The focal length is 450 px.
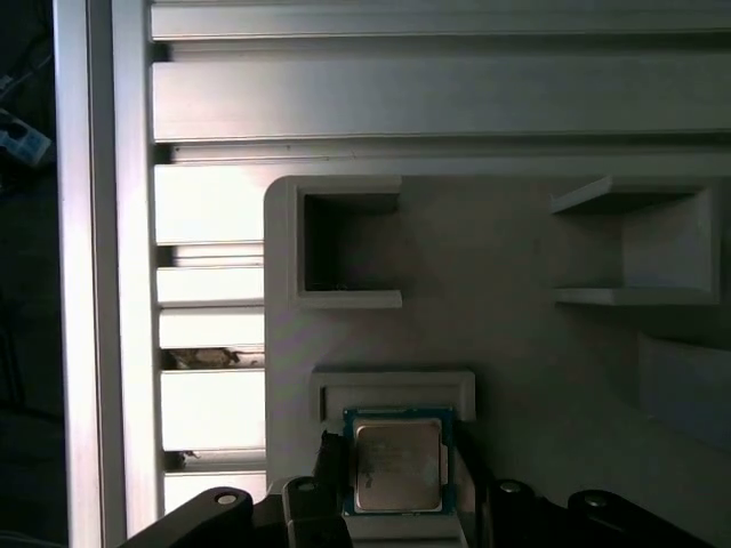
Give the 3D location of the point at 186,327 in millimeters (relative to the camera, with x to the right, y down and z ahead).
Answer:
(-69, 18, 175)

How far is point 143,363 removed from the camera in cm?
17.4

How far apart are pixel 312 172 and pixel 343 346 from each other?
0.07 meters

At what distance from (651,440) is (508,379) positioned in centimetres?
6.0

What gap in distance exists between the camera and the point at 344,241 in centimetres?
16.8

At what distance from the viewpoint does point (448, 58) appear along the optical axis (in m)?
0.17

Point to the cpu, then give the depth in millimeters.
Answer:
(394, 462), 149 millimeters

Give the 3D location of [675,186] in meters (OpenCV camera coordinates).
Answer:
(0.091, -0.028, 0.131)

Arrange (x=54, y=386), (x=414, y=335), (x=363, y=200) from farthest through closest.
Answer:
1. (x=54, y=386)
2. (x=414, y=335)
3. (x=363, y=200)

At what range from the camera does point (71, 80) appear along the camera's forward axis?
6.76 inches

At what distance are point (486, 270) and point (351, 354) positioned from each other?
5.9 cm

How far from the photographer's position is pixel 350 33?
0.574 feet

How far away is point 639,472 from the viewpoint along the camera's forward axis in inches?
6.72

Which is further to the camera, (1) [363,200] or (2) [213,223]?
(2) [213,223]

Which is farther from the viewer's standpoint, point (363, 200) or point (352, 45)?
point (352, 45)

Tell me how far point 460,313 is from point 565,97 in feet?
0.31

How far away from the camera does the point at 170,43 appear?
175mm

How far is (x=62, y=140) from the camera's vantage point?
17.2cm
